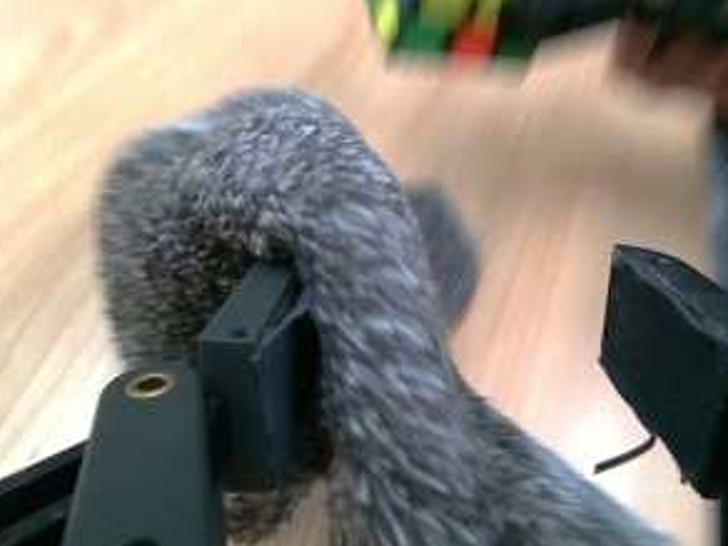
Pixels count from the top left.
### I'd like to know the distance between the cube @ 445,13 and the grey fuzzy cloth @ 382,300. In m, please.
0.124 meters

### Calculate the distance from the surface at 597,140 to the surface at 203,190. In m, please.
0.290 meters

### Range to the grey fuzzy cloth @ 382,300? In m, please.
0.080 meters

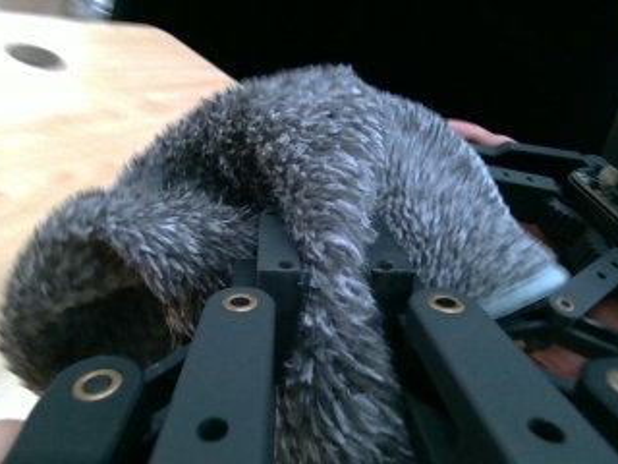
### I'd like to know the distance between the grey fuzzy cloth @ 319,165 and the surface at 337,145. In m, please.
0.008 meters

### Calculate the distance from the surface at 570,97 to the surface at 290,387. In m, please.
0.994 meters

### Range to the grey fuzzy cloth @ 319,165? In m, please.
0.095 meters

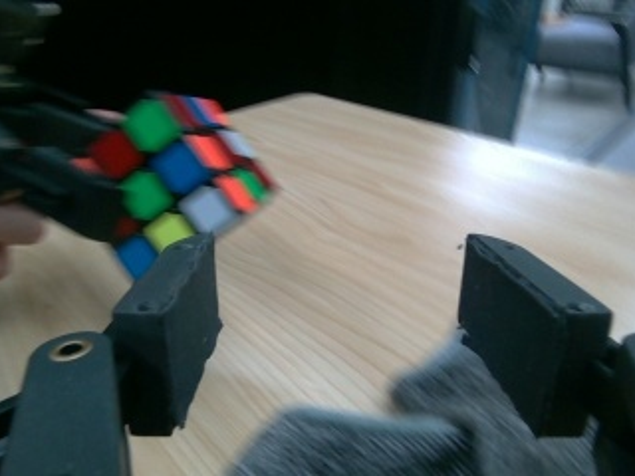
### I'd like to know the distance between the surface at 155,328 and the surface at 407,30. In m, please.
1.458 meters

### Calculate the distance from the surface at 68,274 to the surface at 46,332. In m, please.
0.059 meters

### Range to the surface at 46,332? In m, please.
0.251 meters

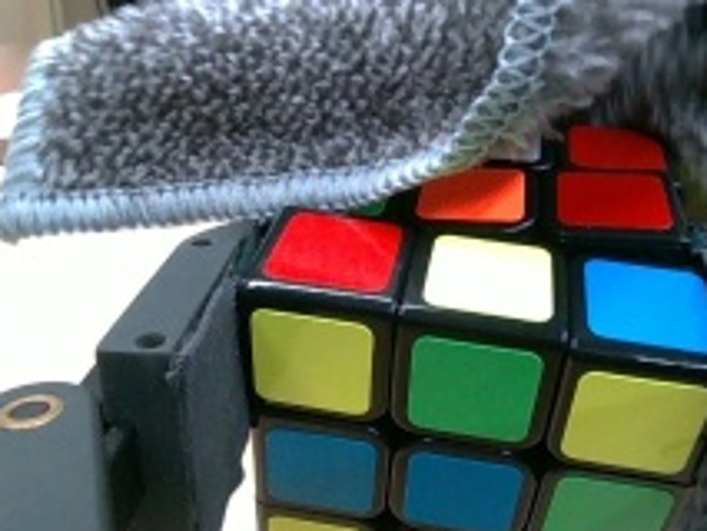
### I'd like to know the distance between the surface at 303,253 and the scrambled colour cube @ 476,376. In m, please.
0.026 meters

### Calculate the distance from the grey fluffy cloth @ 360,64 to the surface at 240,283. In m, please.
0.040 meters

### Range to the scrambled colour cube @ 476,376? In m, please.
0.083 meters

